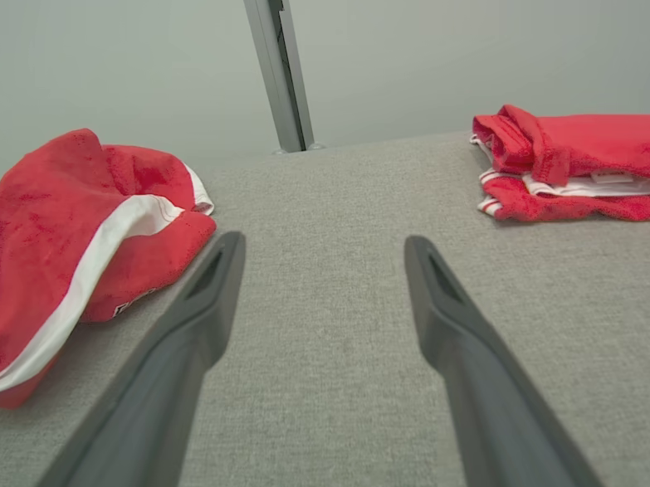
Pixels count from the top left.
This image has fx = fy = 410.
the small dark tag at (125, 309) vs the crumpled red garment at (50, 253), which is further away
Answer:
That's the small dark tag.
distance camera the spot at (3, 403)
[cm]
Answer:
Estimated at 20.1 cm.
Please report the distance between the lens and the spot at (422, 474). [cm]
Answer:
Maybe 16.4 cm.
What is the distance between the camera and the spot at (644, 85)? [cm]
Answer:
That's 62.8 cm.
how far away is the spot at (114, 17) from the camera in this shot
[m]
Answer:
That's 0.626 m.
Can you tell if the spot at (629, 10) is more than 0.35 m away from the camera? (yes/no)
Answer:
yes
